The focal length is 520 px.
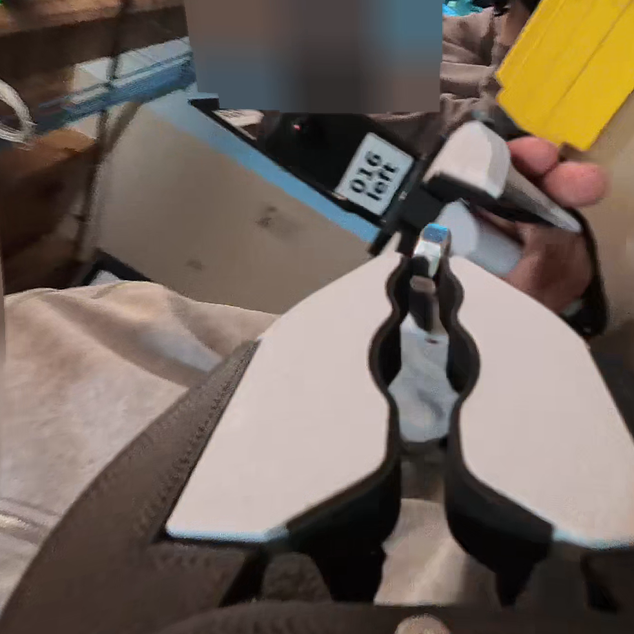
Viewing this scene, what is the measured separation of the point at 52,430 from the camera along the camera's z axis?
35.7 centimetres

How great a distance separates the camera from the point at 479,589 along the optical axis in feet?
0.93

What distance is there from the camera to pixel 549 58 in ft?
1.36

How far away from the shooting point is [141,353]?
42.0 centimetres

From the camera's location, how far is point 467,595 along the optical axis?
282 millimetres

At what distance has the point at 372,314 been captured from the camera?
0.10 metres

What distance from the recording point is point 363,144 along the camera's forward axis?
275 mm

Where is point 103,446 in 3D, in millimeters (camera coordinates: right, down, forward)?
(-121, 76, 353)

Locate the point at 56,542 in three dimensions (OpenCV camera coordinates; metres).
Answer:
(-0.030, 0.027, 0.073)

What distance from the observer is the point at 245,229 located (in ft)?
15.15

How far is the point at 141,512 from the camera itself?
75 millimetres

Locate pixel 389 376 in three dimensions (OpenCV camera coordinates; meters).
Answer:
(0.016, 0.012, 0.105)
